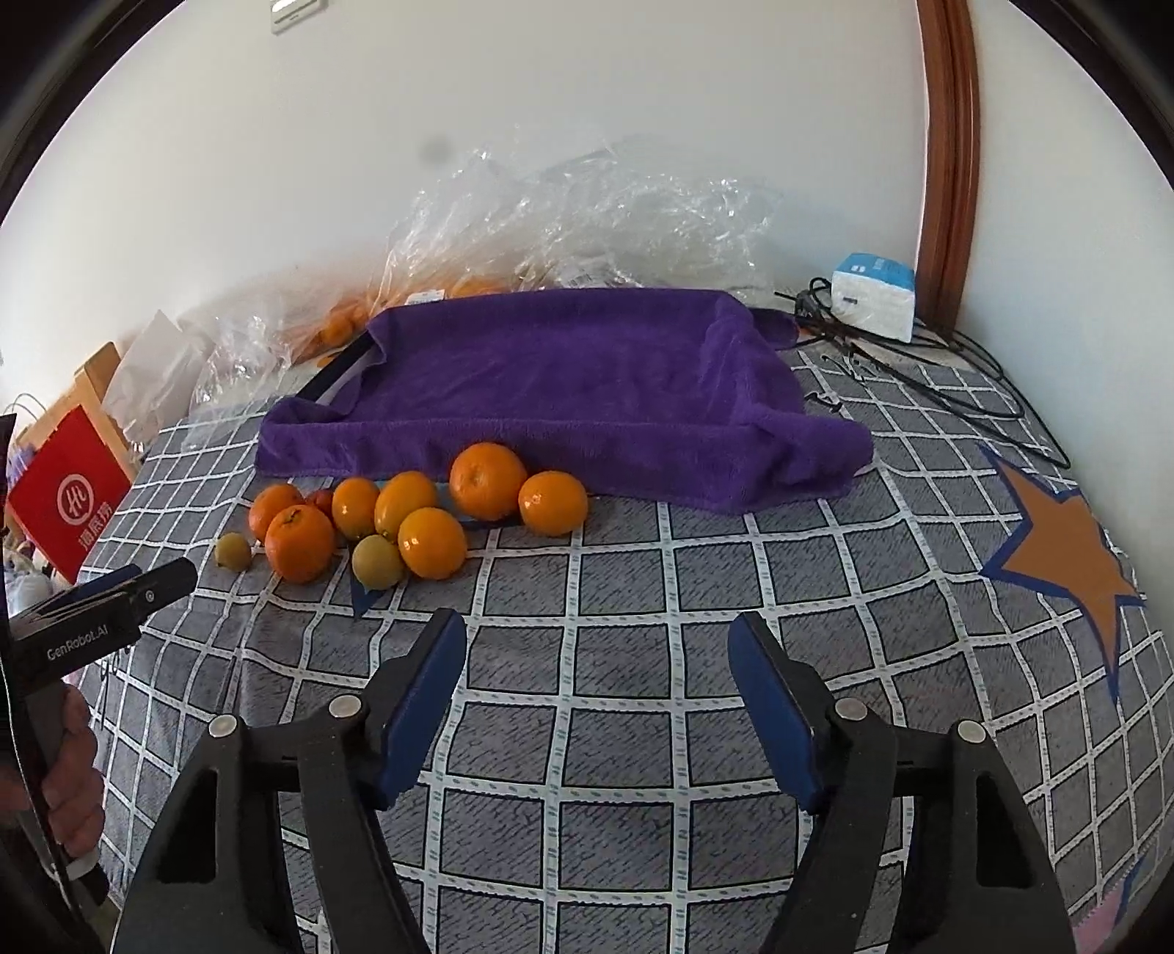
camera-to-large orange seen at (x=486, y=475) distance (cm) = 21.4
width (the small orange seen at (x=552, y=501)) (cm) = 3.3
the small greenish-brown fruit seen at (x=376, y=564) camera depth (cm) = 19.2
